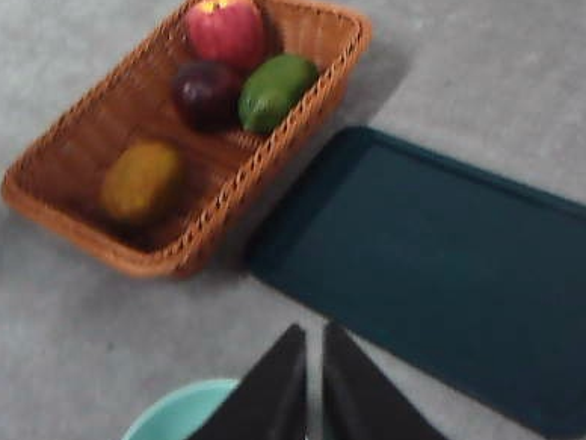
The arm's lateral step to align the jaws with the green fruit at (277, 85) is 2.7 cm left.
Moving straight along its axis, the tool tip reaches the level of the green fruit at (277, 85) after 43.1 cm.
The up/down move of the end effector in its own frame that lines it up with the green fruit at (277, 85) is 5.2 cm down.
